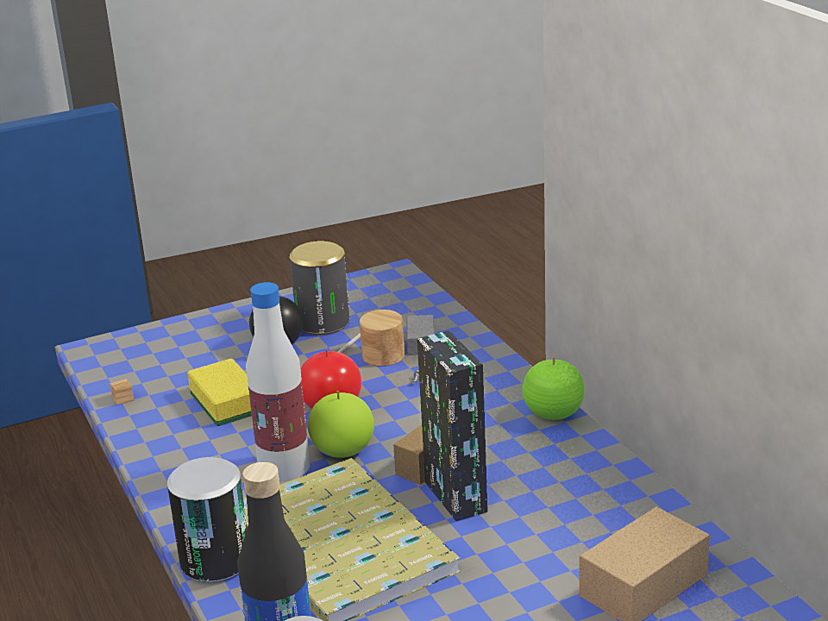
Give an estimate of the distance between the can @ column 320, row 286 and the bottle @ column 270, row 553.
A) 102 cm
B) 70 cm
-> B
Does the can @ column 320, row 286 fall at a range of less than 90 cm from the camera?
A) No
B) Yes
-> A
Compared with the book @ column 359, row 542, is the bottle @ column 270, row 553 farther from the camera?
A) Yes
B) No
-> B
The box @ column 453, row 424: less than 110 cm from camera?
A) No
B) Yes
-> A
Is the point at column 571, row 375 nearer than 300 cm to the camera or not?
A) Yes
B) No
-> A
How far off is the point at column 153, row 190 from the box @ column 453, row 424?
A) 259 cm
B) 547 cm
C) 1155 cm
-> A
